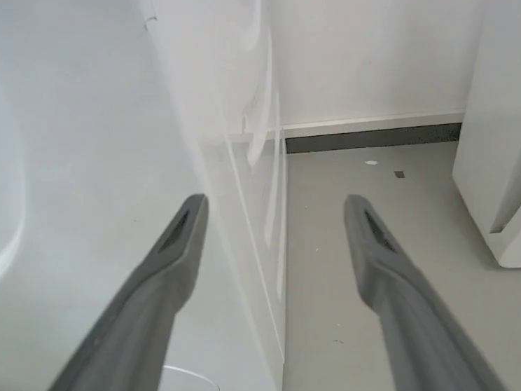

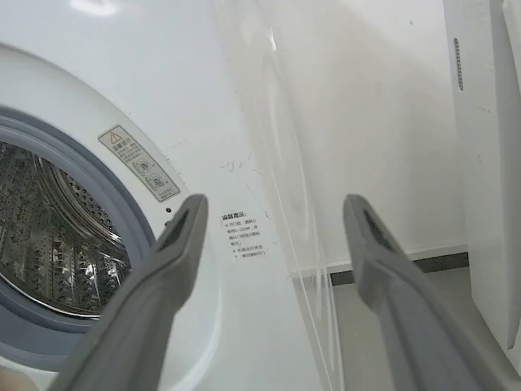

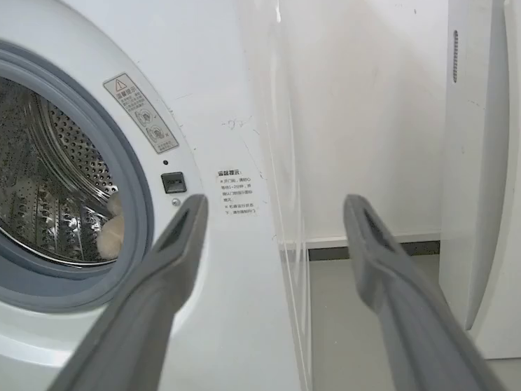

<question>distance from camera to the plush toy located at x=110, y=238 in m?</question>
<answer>I'd estimate 0.590 metres.</answer>
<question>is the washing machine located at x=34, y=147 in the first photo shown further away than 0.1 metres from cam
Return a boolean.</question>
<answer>True</answer>
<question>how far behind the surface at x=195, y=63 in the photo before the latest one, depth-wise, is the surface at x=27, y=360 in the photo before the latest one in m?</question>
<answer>That's about 0.189 metres.</answer>
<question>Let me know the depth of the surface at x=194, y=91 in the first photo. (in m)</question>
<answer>Roughly 0.155 metres from the viewpoint.</answer>
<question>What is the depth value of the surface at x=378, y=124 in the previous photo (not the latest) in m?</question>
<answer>About 0.760 metres.</answer>
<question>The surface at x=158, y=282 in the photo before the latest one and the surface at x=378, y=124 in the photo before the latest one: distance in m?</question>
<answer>roughly 0.761 metres</answer>
